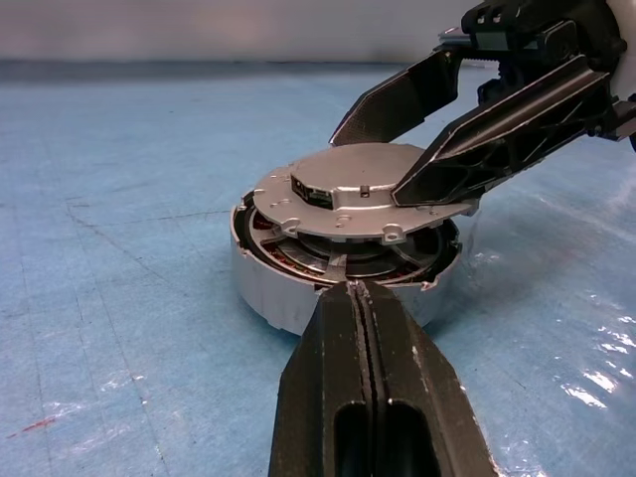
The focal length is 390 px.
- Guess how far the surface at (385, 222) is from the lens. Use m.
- Approximately 0.125m.
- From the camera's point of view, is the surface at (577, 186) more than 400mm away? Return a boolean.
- False
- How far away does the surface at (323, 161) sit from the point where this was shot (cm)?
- It's about 15.1cm away.
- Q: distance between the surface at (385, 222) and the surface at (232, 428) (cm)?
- I get 7.9cm.
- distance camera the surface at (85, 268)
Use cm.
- About 17.2cm.
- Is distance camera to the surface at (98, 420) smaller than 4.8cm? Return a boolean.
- False
